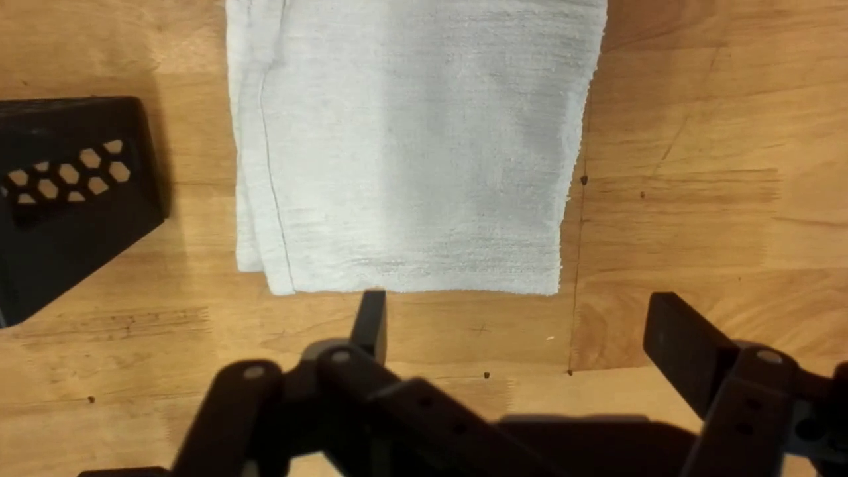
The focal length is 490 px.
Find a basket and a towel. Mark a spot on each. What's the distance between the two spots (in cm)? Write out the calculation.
Basket: at (73, 232), depth ≈ 22.8 cm
Towel: at (411, 146), depth ≈ 28.3 cm
Offset in the image plane ≈ 16.4 cm
Depth offset = 28.3 − 22.8 = 5.5 cm
Total distance = √(offset in the image plane² + depth offset²) = √(16.4² + 5.5²) = 17.3 cm
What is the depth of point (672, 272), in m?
0.34
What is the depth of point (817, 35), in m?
0.29
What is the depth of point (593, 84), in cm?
29.5
